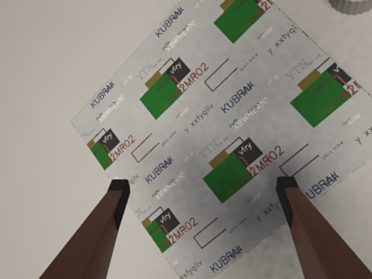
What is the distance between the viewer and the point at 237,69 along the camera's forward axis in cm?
21.3

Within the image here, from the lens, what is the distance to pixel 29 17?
324 mm

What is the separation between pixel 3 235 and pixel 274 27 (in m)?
0.337

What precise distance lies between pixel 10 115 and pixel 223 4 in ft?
0.833

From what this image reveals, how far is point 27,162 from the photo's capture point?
1.051ft

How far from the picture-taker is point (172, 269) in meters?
0.258

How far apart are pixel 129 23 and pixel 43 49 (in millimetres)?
102

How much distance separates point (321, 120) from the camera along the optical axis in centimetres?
19.2

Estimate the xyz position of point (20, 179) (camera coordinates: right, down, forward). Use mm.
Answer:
(-174, 42, 324)

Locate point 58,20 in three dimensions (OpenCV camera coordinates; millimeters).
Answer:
(-129, -121, 309)

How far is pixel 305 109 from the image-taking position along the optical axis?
0.642 ft

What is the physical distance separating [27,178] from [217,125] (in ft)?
0.723

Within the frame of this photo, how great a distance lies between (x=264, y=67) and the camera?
206 mm

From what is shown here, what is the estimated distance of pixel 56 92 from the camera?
1.012 feet

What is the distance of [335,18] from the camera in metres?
0.214

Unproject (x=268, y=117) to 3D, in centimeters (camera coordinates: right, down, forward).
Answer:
(5.6, -1.5, 20.4)
